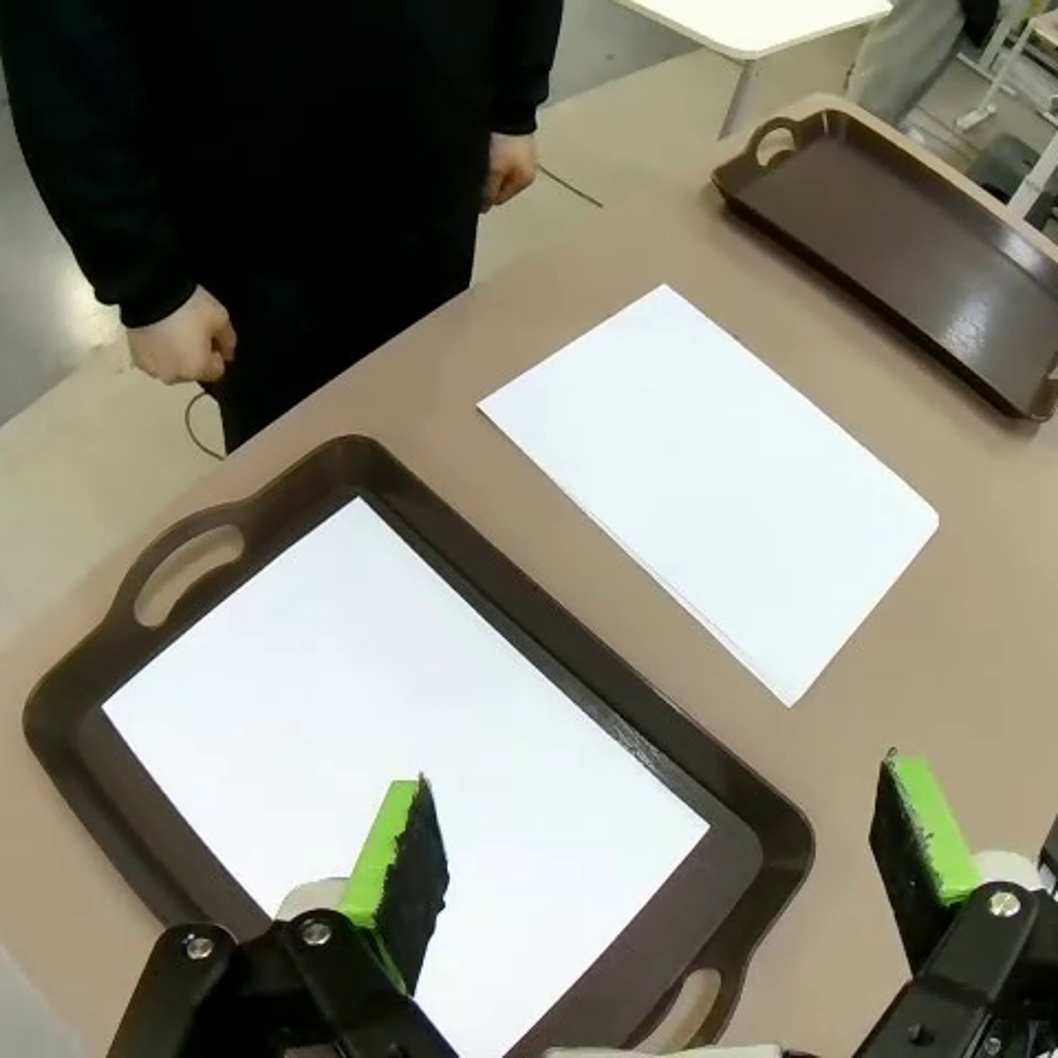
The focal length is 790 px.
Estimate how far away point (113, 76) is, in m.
0.348
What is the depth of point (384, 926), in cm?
10.0
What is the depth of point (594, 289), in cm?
62.3
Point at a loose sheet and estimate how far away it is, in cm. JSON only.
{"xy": [717, 474], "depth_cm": 56.5}
